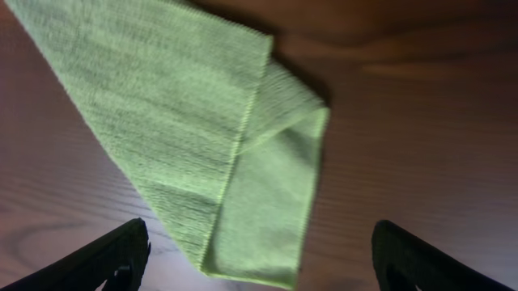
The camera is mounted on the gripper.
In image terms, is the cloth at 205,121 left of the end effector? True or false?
true

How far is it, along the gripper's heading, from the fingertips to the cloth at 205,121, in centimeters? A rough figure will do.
14

